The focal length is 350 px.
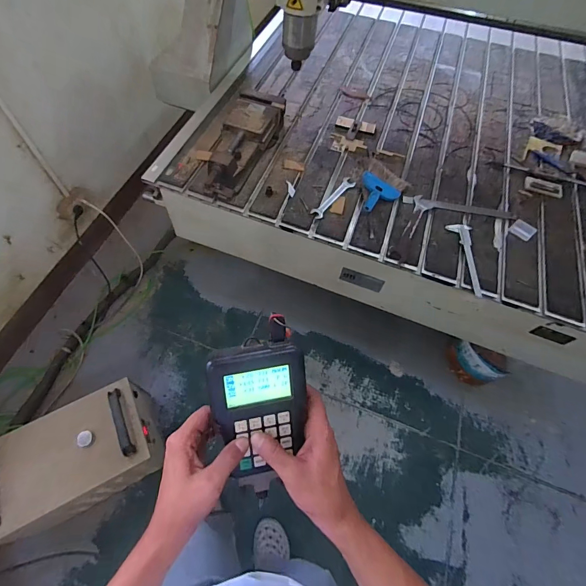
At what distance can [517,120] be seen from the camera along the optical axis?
1245 millimetres

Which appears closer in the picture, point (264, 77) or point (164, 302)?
point (264, 77)

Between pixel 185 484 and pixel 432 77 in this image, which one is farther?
pixel 432 77

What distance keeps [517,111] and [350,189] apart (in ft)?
2.506

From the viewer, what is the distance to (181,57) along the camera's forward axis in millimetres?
1183

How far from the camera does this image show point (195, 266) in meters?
1.714

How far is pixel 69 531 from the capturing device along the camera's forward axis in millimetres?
1231

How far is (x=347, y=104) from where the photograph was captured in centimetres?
123.4

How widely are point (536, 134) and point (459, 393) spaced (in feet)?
3.328

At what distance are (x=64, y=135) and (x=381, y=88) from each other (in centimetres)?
130.1

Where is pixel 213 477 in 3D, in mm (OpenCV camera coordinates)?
(-81, 178, 363)

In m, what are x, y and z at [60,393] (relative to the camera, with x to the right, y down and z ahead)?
(-0.977, 0.408, 1.449)

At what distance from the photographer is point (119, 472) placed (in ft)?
3.641

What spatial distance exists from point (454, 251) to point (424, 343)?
2.256 ft

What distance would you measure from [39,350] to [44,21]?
4.154ft

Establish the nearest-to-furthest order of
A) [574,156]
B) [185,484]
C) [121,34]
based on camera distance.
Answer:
1. [185,484]
2. [574,156]
3. [121,34]

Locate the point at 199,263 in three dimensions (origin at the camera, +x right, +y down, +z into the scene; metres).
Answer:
(-0.475, -0.156, 1.714)

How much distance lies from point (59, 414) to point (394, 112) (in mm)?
1509

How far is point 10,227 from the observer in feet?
3.966

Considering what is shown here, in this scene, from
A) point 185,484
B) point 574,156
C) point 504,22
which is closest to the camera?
point 185,484

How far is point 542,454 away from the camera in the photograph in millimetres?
1514

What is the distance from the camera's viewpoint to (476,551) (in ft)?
4.437

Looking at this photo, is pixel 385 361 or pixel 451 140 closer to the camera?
pixel 451 140
